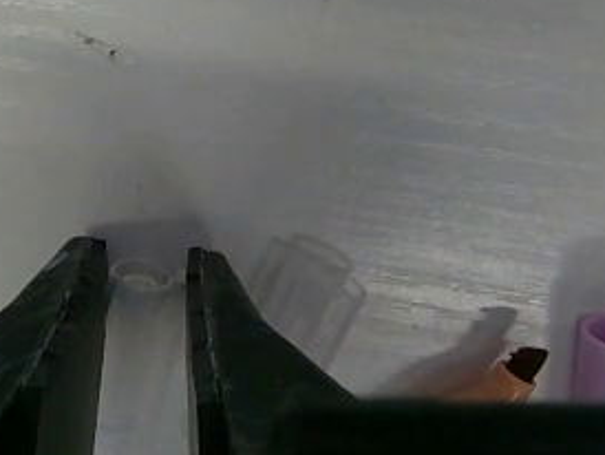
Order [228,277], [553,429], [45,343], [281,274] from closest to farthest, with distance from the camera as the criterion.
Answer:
1. [553,429]
2. [45,343]
3. [228,277]
4. [281,274]

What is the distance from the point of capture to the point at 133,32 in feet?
0.446

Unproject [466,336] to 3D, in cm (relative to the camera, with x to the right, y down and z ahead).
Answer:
(2.9, 1.9, 16.4)

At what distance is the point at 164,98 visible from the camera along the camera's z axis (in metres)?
0.141

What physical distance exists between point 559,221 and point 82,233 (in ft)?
0.271

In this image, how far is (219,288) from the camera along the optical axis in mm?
125

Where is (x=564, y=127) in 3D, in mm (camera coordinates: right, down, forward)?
(43, -17, 151)

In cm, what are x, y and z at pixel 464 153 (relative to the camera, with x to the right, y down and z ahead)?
(2.7, -1.3, 15.1)

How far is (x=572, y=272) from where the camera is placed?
0.161m

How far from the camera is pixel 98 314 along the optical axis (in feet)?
0.353

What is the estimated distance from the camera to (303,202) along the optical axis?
0.493 feet

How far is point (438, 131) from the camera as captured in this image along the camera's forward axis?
14.9 cm

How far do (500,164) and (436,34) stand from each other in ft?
0.084

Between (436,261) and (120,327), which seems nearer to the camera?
(120,327)

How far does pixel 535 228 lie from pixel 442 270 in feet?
0.057

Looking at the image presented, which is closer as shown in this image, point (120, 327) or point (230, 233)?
point (120, 327)

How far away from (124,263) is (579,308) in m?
0.083

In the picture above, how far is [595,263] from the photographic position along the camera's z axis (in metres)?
0.161

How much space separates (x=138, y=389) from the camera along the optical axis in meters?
0.085

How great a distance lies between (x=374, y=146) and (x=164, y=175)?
3.6cm

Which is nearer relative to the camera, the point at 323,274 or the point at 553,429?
the point at 553,429

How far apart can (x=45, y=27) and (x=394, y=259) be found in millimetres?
72

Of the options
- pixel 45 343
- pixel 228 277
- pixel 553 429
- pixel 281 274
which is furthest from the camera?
pixel 281 274
